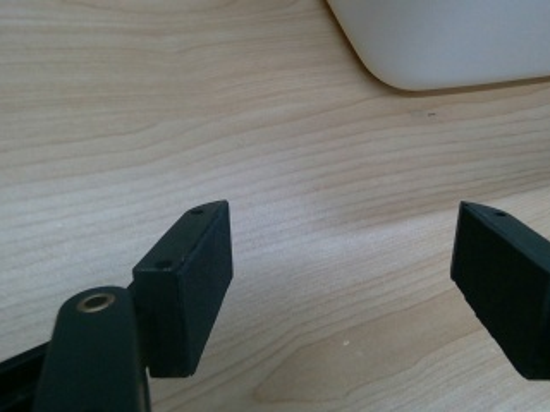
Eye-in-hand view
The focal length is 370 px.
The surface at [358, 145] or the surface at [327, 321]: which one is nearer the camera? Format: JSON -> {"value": "surface at [327, 321]"}
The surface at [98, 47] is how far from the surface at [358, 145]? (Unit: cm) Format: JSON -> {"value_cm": 14.6}
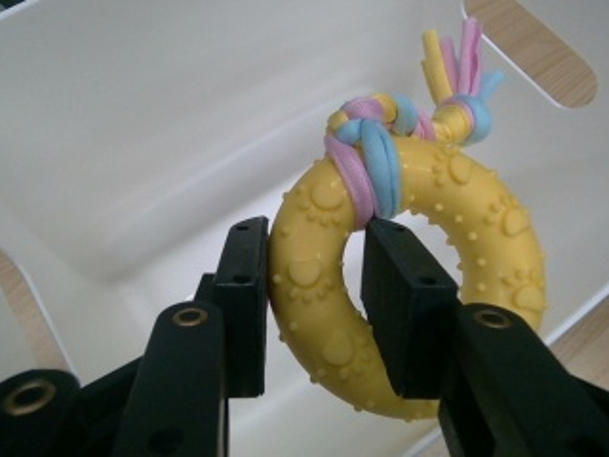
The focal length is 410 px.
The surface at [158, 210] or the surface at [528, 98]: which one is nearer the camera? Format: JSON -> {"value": "surface at [528, 98]"}
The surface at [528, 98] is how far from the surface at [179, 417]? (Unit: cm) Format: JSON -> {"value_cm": 23.6}
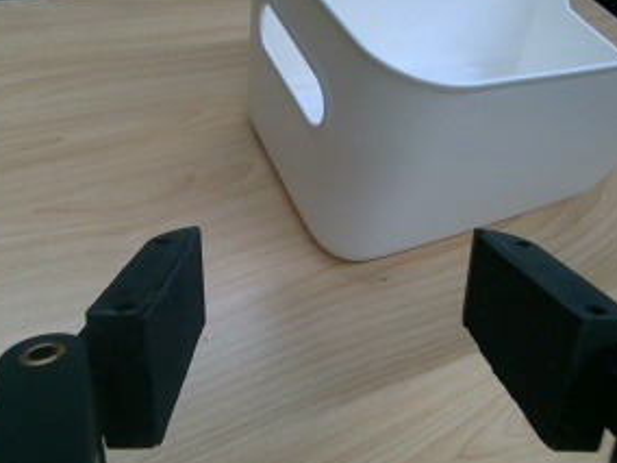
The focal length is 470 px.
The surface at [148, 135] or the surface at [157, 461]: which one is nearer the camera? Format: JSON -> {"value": "surface at [157, 461]"}
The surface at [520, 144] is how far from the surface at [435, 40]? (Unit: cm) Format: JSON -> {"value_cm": 20.5}
